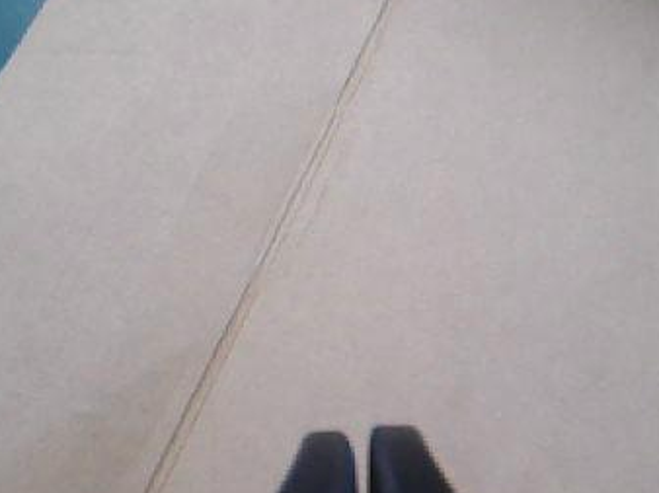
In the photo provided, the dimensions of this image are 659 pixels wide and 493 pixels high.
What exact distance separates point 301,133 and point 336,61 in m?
0.03

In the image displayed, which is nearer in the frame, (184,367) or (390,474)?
(390,474)

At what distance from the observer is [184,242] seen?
0.32 m

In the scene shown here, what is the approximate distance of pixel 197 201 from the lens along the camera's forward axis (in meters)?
0.32

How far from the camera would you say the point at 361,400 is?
301 millimetres

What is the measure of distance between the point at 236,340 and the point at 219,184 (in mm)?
54

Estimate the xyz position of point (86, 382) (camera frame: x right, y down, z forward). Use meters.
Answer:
(-0.075, 0.042, 0.300)

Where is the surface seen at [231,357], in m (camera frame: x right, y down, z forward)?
(-0.031, 0.035, 0.304)

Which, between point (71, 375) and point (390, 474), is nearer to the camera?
point (390, 474)

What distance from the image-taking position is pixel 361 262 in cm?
31.5

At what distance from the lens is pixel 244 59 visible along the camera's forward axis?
0.34m

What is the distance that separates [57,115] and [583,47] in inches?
7.27

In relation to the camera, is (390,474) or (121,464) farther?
(121,464)

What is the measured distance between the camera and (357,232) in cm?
31.8

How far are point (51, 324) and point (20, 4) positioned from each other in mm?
116

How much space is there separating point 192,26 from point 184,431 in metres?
0.14

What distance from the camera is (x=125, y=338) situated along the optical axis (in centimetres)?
30.5

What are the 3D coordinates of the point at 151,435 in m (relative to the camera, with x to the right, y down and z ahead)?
(-0.054, 0.058, 0.295)

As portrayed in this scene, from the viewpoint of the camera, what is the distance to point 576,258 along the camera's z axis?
12.52 inches

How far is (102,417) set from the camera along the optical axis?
0.973 feet

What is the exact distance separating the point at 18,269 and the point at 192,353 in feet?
0.20
